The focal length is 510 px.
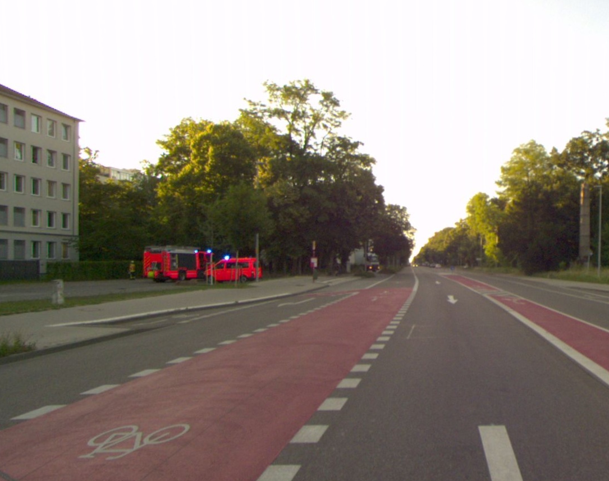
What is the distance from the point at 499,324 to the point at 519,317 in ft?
6.29

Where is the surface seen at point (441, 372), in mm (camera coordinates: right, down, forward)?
(2121, 2021, 7499)

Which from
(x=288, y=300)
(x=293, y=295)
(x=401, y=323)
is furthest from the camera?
(x=293, y=295)

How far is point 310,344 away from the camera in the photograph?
436 inches

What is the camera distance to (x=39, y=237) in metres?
61.2

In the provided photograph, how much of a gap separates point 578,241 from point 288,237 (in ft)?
125

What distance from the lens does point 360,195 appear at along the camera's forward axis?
6106 cm

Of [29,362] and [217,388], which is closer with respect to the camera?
[217,388]

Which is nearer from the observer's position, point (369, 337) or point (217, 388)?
point (217, 388)

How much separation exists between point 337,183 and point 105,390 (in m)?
48.9

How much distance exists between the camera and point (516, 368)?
7.40m

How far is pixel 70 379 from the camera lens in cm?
924

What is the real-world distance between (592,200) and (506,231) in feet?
45.4

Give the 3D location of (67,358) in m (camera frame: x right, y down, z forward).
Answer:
(-4.34, 2.33, 11.41)

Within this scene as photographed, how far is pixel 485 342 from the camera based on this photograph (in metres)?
10.1

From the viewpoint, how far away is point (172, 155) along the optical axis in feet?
239

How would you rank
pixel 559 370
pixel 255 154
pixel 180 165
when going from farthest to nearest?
pixel 180 165 > pixel 255 154 > pixel 559 370

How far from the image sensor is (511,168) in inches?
2852

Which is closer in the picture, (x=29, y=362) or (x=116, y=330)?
(x=29, y=362)

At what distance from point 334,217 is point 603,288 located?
3333 centimetres

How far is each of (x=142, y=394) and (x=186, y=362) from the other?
2.43 metres

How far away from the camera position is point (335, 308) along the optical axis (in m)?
19.4

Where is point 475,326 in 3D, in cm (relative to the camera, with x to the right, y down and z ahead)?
(444, 222, 1248)
